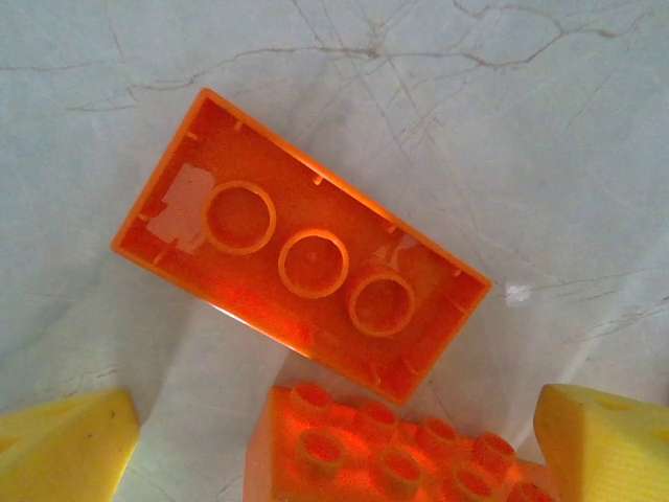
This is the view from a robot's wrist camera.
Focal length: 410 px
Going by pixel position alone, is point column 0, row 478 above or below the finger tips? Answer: In the camera image, point column 0, row 478 is below the finger tips.
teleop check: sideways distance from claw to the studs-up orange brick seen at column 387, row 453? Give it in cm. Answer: 1.0 cm to the right, more or less.
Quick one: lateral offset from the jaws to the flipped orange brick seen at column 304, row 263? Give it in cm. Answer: Roughly 0.5 cm to the left for the flipped orange brick seen at column 304, row 263.
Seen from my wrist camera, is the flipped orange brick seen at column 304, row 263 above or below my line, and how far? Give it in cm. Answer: Move 3.6 cm up.
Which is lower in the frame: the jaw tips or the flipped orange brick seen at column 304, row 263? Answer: In the frame, the jaw tips appear lower than the flipped orange brick seen at column 304, row 263.
